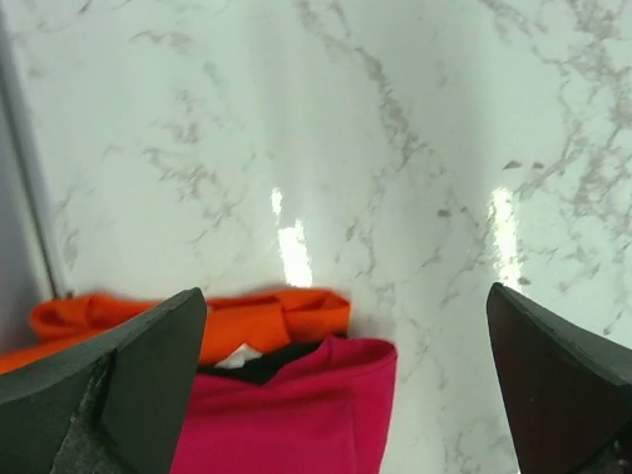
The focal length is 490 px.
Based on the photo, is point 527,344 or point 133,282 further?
point 133,282

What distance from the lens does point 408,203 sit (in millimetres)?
369

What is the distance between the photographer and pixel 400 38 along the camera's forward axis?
35.0 centimetres

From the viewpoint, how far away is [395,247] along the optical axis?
37.5cm

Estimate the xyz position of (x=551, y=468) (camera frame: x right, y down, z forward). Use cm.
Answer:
(5.0, 4.9, 10.0)

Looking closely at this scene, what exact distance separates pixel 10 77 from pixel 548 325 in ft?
1.300

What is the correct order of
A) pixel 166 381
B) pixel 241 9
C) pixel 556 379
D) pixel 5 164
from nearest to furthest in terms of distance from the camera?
pixel 556 379
pixel 166 381
pixel 241 9
pixel 5 164

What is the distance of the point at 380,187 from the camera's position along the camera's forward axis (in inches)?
14.48

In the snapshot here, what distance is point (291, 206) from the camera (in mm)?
372

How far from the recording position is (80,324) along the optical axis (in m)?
0.377

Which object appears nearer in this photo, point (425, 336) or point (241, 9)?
point (241, 9)

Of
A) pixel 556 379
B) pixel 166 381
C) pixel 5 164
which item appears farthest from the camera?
pixel 5 164

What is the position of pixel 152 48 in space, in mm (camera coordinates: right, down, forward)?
(-116, -134, 357)

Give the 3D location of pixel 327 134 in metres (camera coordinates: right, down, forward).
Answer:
(0.009, -0.075, 0.363)

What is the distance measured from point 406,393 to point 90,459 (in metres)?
0.339

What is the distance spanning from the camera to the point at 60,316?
0.384 m

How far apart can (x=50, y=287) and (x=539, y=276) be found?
1.256 ft

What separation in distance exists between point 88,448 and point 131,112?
320mm

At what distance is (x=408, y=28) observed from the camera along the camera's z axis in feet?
1.144

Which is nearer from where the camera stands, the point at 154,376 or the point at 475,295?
the point at 154,376

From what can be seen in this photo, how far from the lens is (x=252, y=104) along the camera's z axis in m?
0.361

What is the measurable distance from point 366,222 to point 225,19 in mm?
177

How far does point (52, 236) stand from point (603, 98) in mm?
429
